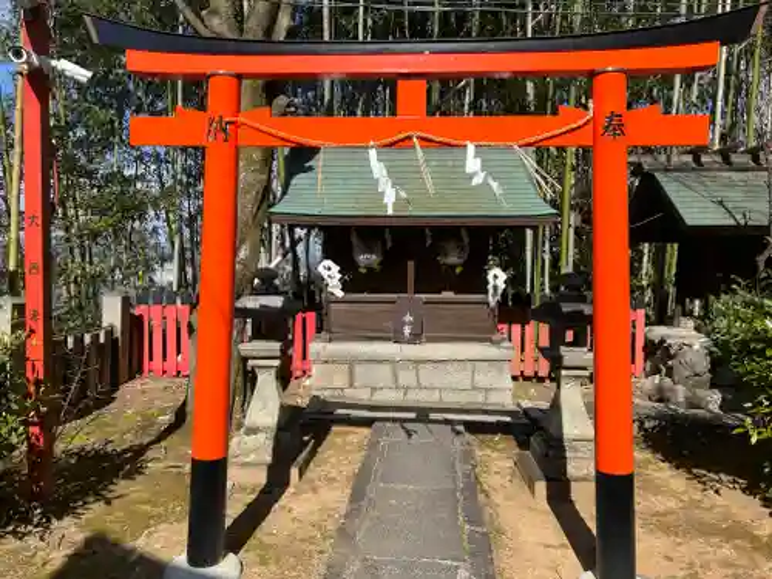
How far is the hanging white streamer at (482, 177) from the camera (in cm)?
371.8
